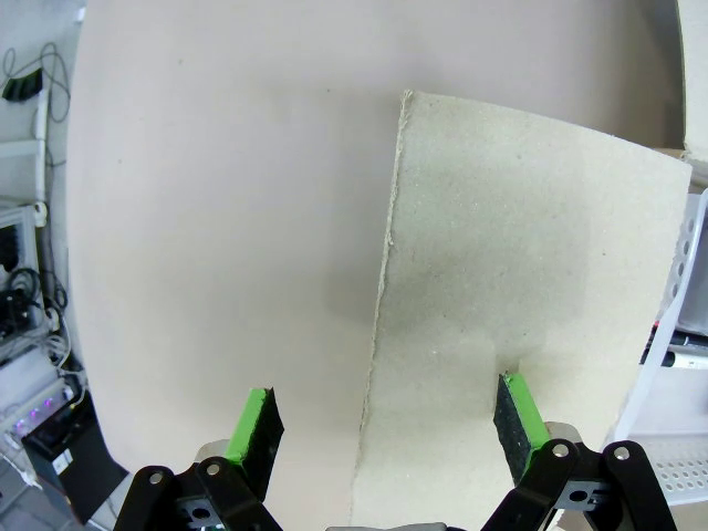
- pixel 611,183 compared to pixel 301,128, nearer: Pixel 611,183
- pixel 56,401 compared to pixel 581,58, nearer: Pixel 581,58
- pixel 290,123 compared to pixel 555,167, nearer: Pixel 555,167
- distance pixel 555,167 to pixel 56,401: 218.7 centimetres
- Distance (pixel 611,183, pixel 581,58): 15.4 centimetres
- pixel 603,271 to pixel 290,123 straight line: 20.8 centimetres
